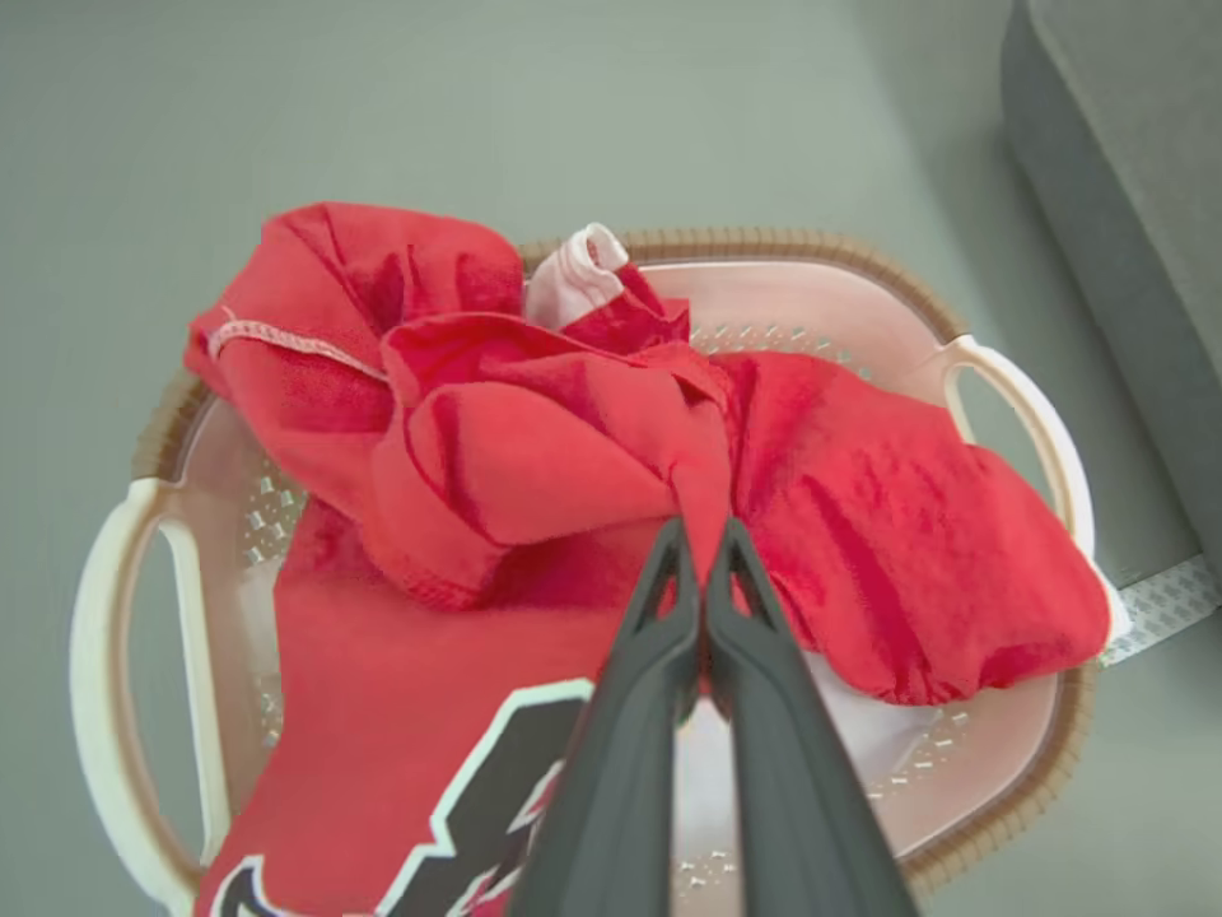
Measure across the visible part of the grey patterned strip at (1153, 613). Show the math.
Physical size ≈ 4.4 cm
Endpoints: (1139, 580), (1165, 640)
Size in the image = sqrt((1165 - 1139)^2 + (640 - 580)^2) = 65 px
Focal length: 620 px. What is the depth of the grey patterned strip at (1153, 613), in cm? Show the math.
Distance from the camera = focal length * physical size / size in the image = 620 * 4.4 / 65 = 42.0 cm
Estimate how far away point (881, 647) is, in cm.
22.0
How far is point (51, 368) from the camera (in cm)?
30.7
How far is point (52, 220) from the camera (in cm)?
32.7
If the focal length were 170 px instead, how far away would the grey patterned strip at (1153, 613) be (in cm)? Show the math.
Distance from the camera = focal length * physical size / size in the image = 170 * 4.4 / 65 = 11.5 cm
